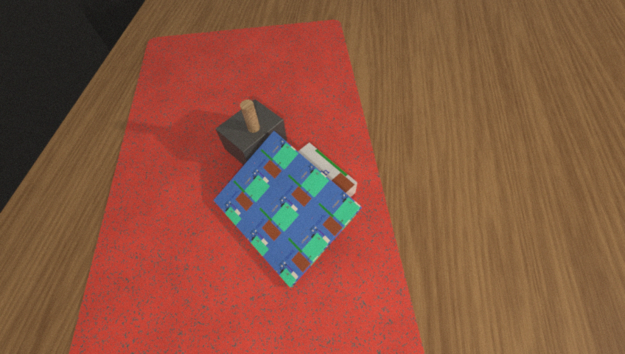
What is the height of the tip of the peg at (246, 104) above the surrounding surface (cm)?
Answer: 4.2 cm.
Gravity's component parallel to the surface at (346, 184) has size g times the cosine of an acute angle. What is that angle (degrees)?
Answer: 90 deg.
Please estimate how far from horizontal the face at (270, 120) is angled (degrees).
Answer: 0 deg.
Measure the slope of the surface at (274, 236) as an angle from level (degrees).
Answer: 22 deg.
